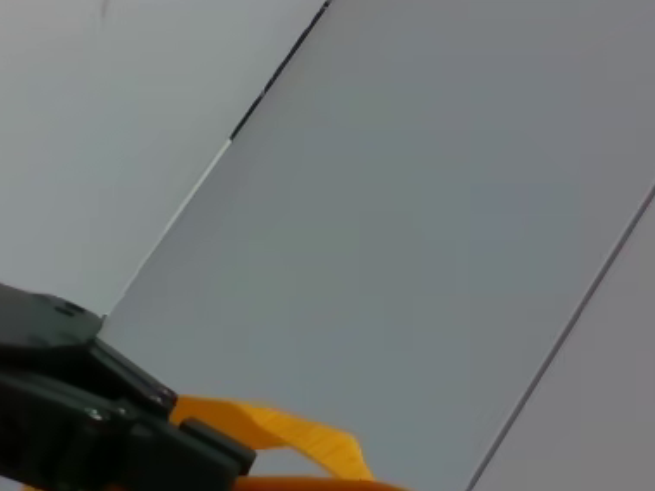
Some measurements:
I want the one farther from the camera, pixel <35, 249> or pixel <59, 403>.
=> Pixel <35, 249>
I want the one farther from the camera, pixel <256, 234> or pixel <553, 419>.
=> Pixel <256, 234>
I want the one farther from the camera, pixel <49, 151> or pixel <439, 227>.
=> Pixel <49, 151>
